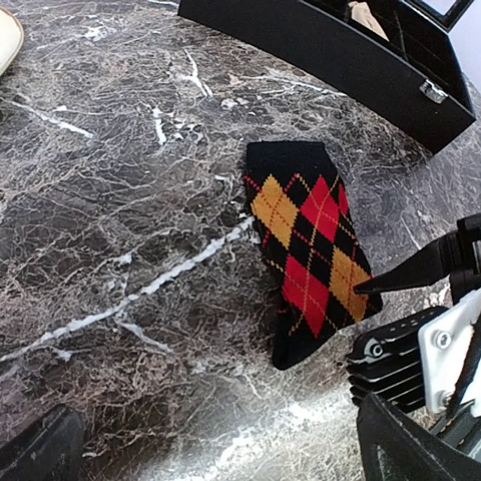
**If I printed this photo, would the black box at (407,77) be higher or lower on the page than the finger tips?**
higher

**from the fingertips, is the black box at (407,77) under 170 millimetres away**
no

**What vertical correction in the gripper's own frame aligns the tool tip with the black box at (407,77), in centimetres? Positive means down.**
-12.5

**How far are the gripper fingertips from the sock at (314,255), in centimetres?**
16.9

